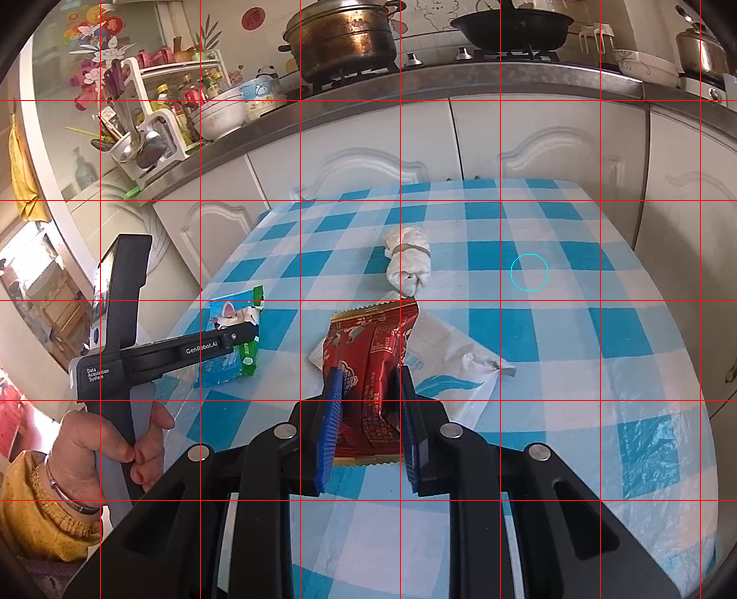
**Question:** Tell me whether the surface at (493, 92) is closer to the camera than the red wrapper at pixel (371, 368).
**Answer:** no

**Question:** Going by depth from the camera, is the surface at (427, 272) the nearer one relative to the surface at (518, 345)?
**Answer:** no

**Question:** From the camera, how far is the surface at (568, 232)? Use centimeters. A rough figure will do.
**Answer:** 29

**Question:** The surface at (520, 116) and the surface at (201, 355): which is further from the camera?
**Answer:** surface at (520, 116)

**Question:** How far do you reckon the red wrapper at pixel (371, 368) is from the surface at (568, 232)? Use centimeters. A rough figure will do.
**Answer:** 32

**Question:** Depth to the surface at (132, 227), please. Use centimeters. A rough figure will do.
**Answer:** 66

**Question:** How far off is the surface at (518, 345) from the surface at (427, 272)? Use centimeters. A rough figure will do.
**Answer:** 10

